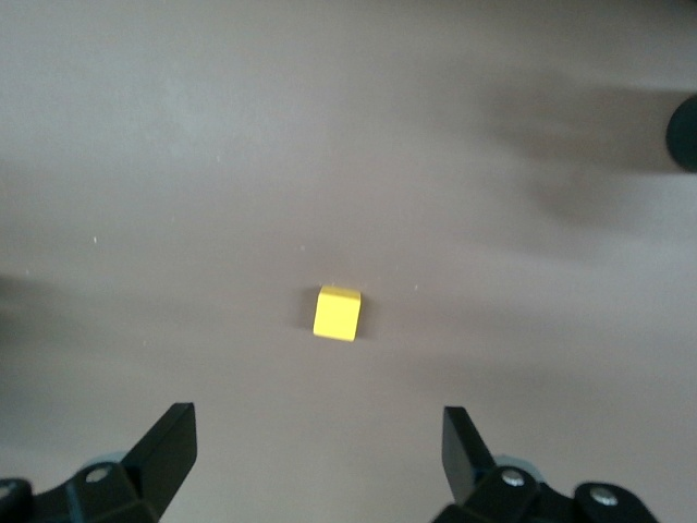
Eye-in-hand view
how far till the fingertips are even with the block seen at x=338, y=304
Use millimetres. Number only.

325

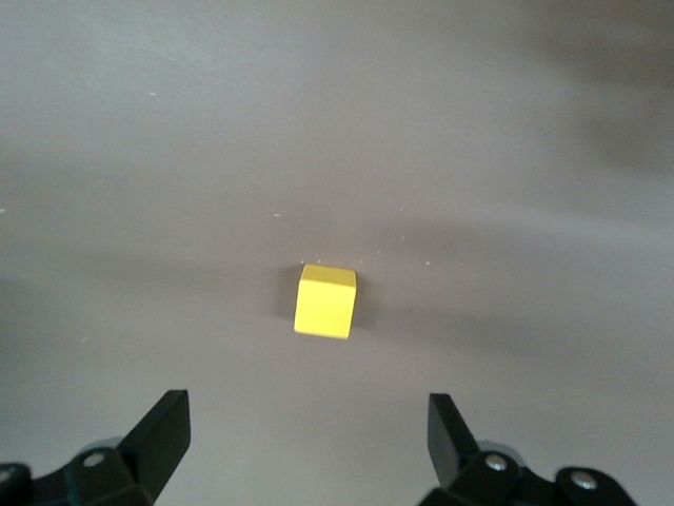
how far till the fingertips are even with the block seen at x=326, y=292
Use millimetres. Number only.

193

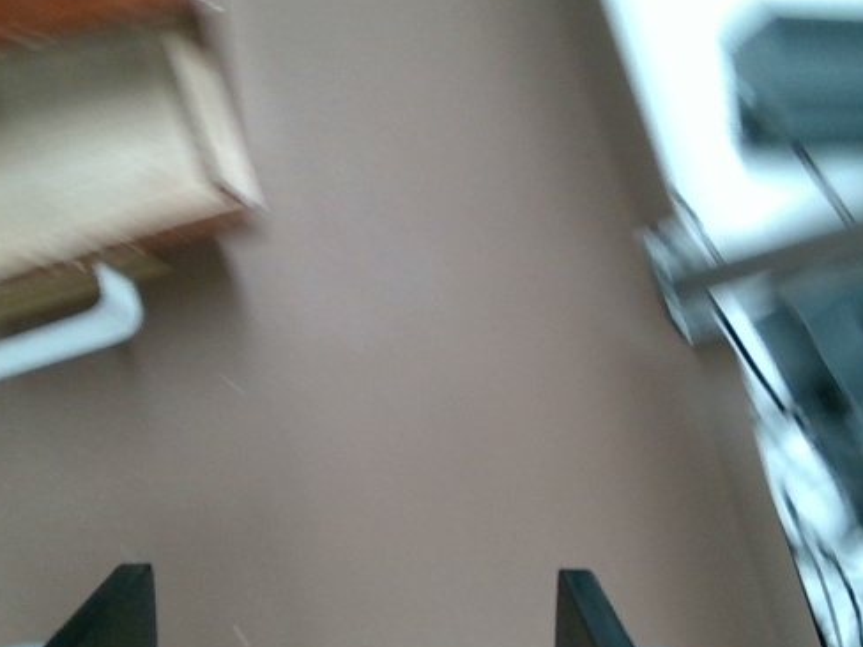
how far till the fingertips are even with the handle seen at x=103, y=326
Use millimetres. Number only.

343

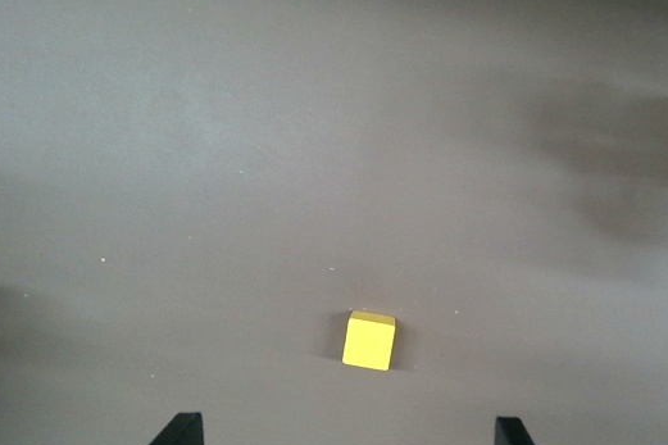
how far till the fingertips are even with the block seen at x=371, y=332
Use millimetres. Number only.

352

